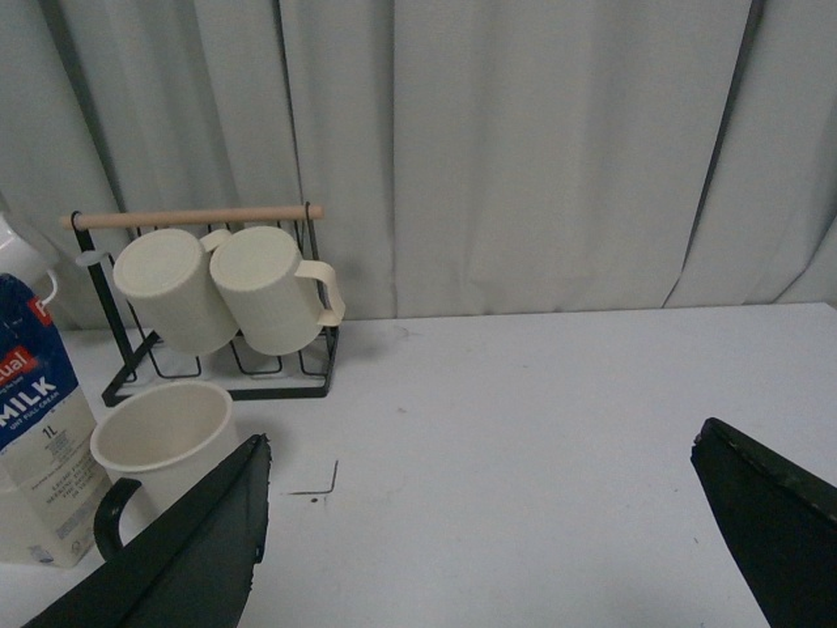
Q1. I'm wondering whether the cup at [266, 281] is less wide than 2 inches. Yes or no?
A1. No

